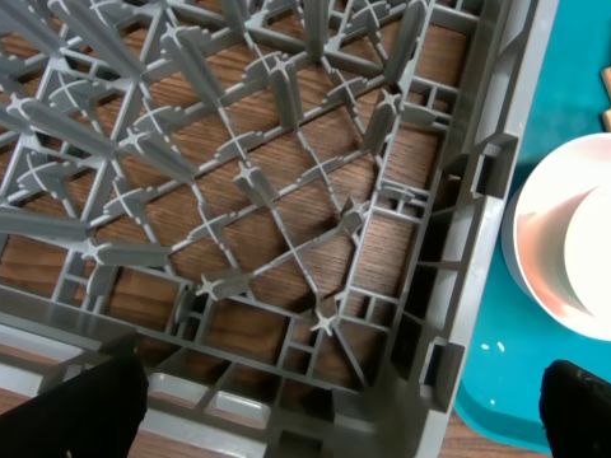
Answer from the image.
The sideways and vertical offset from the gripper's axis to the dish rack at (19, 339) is 0.160 m left and 0.065 m down.
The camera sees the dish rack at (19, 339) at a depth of 0.202 m.
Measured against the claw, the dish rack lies left.
